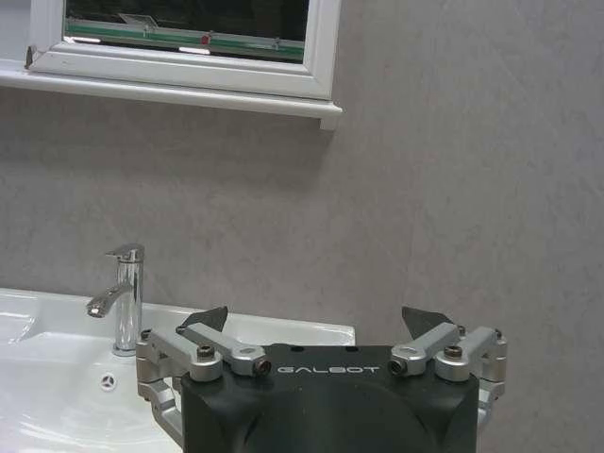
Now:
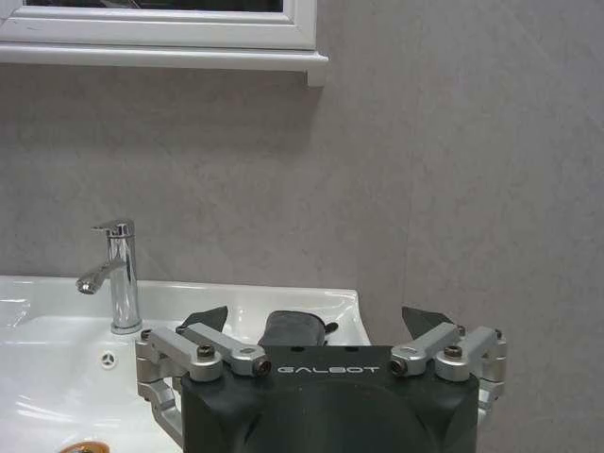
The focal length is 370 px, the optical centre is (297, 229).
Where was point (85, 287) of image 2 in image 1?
[94, 311]
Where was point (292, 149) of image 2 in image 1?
[300, 187]
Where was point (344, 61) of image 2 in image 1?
[356, 109]
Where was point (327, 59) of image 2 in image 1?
[340, 110]
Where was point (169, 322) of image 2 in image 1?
hidden
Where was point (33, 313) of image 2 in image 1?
[37, 329]
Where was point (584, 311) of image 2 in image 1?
[574, 362]
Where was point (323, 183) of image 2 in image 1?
[328, 222]
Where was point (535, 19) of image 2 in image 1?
[536, 83]
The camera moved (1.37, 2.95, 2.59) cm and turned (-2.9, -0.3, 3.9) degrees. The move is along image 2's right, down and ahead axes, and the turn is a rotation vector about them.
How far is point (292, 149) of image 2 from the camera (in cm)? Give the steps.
Same point in image 1: (300, 187)
Lens distortion: small
Corrected for the turn = (300, 187) rotated by (2.9, 0.3, -3.9) degrees = (298, 168)
Disparity in y = 168 - 149 = 19 px
Pixels from centre = 168 - 229 = -61 px
Depth = (focal length * move down - pixels from centre * move ahead) / disparity = (370 * 2.95 - (-61) * 2.59) / 19 = (1091.5 - (-157.99)) / 19 = 1249.49 / 19 = 65.8 cm
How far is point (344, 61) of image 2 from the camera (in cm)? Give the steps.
Same point in image 1: (356, 109)
Lens distortion: small
Corrected for the turn = (356, 109) rotated by (2.9, 0.3, -3.9) degrees = (350, 84)
Disparity in y = 84 - 61 = 23 px
Pixels from centre = 84 - 229 = -145 px
Depth = (focal length * move down - pixels from centre * move ahead) / disparity = (370 * 2.95 - (-145) * 2.59) / 23 = (1091.5 - (-375.55)) / 23 = 1467.05 / 23 = 63.8 cm
